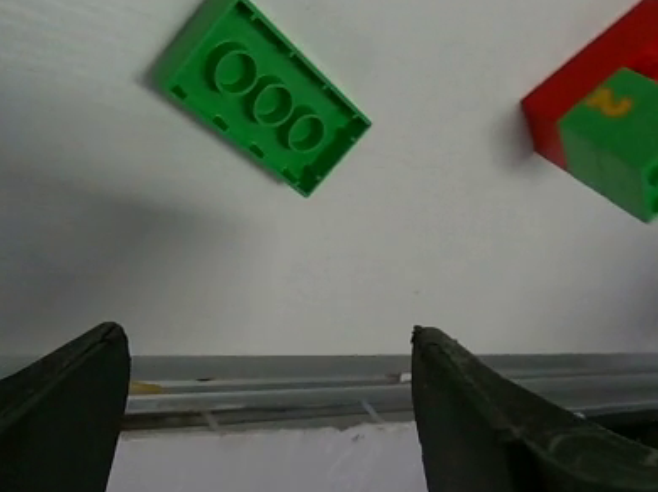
**Question:** In a Ken Burns effect going from the green brick at pixel (230, 69) to the red lego at pixel (650, 39), does the view drift right or left?
a: right
b: left
**Answer:** a

**Question:** After the green brick at pixel (230, 69) and the red lego at pixel (650, 39) trade places, the red lego at pixel (650, 39) ends up on which side of where it started in the image, left or right?
a: left
b: right
**Answer:** a

